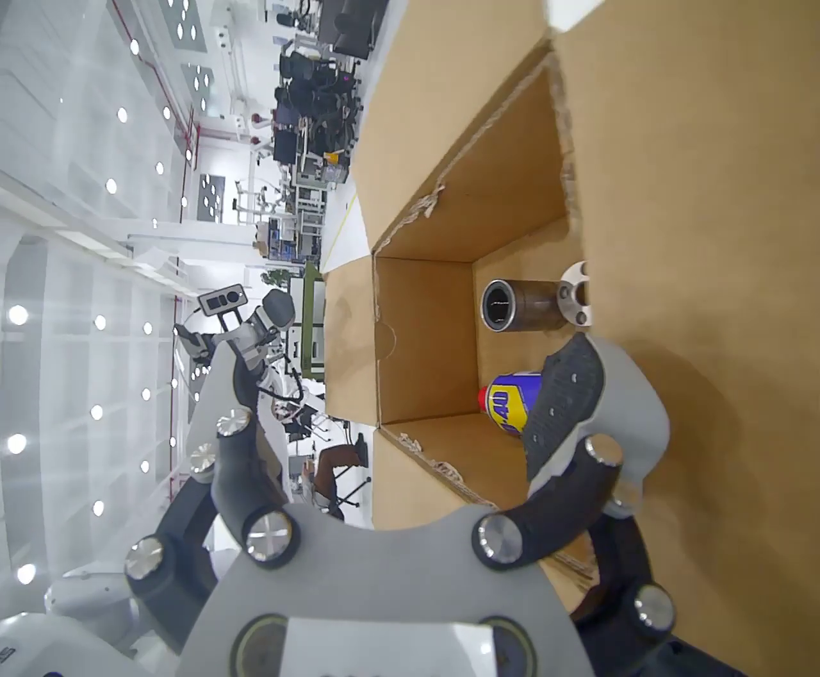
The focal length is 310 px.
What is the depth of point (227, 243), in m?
5.412
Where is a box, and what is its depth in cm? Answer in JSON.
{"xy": [690, 151], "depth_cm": 8.2}
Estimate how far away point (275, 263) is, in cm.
587.8
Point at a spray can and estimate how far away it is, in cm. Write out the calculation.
Position in the image: (510, 395)
Edge pixels: (495, 422), (518, 372)
Apparent size = sqrt((518 - 495)^2 + (422 - 372)^2) = 55 px
Actual size: about 5.6 cm
Distance from the camera = focal length * actual size / apparent size = 310 * 5.6 / 55 = 31.6 cm
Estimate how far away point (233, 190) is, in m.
5.891
